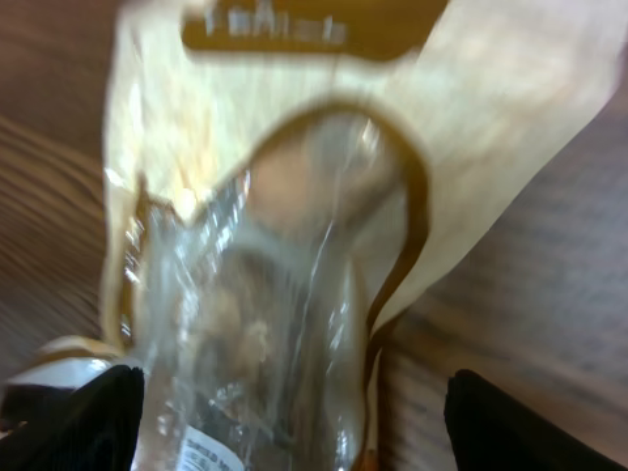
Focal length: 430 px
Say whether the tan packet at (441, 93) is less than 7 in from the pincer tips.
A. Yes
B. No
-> A.
